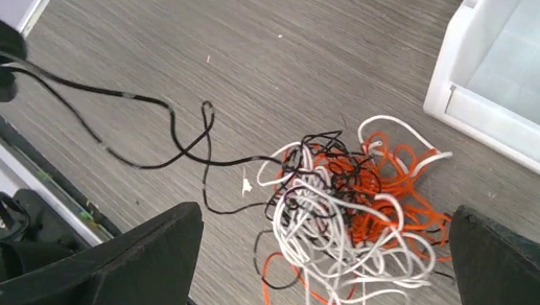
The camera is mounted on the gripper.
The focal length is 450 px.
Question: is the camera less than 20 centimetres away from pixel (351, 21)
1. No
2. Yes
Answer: 1

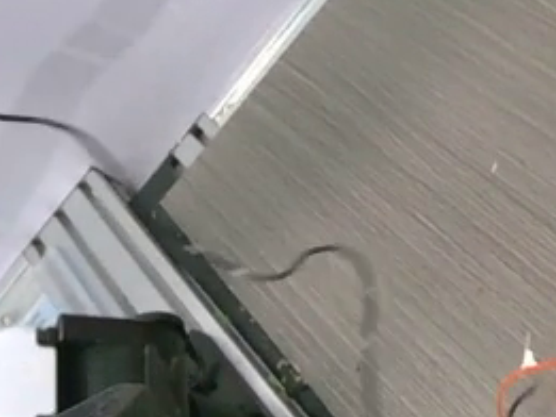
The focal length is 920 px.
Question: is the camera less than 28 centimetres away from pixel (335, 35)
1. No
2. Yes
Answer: 1

